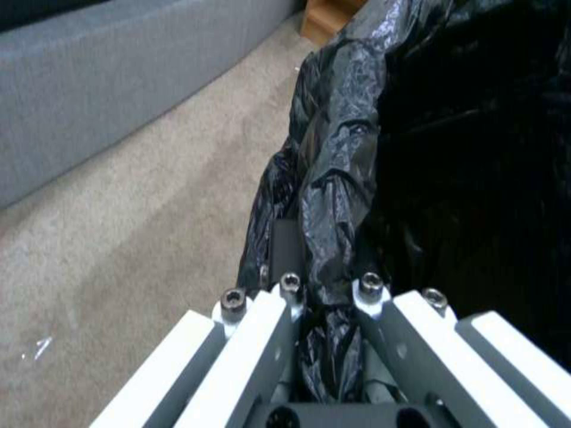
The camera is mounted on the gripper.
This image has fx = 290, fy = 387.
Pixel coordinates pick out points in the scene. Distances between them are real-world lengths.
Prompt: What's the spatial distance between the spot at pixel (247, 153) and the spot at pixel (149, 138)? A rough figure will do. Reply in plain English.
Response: They're about 20 cm apart.

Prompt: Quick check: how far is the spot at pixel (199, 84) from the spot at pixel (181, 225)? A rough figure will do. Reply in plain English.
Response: Best guess: 31 cm.

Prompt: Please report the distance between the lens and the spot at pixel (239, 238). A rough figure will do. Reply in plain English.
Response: Approximately 53 cm.

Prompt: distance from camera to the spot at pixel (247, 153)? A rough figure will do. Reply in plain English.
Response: Looks like 64 cm.

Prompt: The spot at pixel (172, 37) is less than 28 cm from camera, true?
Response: no

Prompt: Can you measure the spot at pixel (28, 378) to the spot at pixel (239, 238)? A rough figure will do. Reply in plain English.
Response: Approximately 31 cm.

